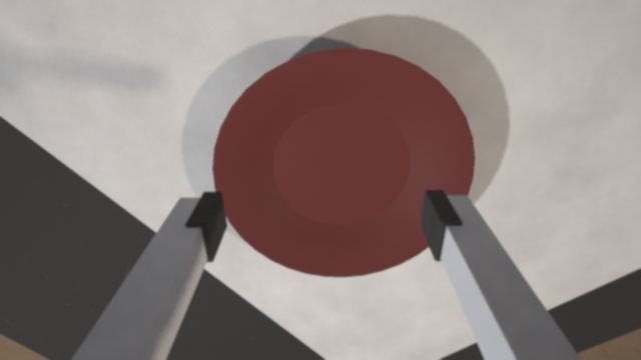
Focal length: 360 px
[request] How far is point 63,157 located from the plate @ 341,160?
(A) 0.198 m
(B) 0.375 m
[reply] (A)
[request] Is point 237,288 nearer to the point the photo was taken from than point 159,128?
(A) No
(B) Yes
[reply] (A)
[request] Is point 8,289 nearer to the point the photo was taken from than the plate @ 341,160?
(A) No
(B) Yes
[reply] (A)
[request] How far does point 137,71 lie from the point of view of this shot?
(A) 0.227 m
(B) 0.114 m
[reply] (A)
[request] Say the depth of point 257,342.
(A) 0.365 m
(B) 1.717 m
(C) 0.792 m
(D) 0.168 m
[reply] (A)
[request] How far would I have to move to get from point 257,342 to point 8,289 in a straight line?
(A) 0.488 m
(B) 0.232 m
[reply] (B)
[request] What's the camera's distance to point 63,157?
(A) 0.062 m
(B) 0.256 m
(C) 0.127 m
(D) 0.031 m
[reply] (B)
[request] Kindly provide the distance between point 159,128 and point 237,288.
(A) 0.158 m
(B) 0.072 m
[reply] (A)
